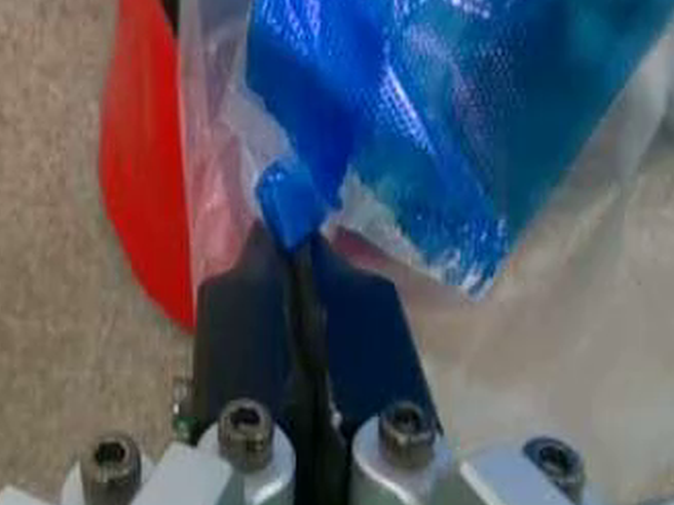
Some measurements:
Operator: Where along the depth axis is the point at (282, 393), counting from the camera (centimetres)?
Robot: 9.8 centimetres from the camera.
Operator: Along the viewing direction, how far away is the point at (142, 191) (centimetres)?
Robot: Roughly 30.0 centimetres from the viewpoint.
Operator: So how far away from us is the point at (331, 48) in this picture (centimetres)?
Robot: 12.1 centimetres from the camera.
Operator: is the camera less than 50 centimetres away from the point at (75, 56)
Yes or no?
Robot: Yes.
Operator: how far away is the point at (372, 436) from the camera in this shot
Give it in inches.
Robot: Roughly 3.7 inches.
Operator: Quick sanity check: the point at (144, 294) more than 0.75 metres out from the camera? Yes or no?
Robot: No.
